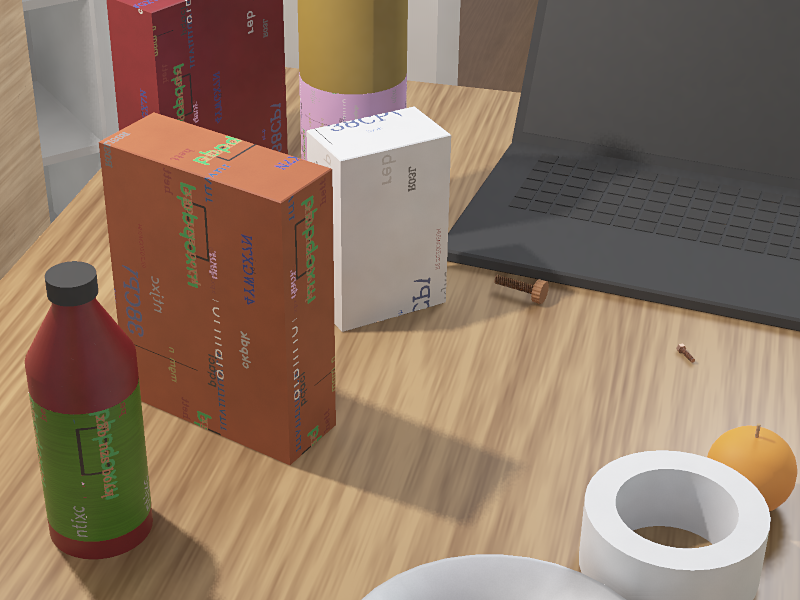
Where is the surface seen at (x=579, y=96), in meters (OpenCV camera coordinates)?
(0.171, -0.194, 1.423)

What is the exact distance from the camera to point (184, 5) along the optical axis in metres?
1.25

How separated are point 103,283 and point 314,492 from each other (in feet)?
1.07

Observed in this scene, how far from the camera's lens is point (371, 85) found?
118.5 cm

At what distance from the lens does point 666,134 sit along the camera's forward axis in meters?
1.40

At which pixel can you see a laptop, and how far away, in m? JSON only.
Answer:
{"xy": [653, 158], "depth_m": 1.404}

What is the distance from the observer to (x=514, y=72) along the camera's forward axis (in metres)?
3.11

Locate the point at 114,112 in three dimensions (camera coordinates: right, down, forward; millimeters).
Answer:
(-413, -271, 2164)

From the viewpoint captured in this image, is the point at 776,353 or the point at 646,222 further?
the point at 646,222

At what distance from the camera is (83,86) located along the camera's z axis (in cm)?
224.6

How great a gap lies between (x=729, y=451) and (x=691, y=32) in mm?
543

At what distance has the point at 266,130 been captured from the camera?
4.538ft

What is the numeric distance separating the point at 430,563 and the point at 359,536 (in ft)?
0.23

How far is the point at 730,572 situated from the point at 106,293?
574 mm

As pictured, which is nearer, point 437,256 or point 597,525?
point 597,525

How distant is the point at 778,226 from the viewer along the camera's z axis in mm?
1304

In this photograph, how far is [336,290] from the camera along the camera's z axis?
3.827ft

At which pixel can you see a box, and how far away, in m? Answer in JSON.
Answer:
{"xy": [225, 281], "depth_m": 0.986}
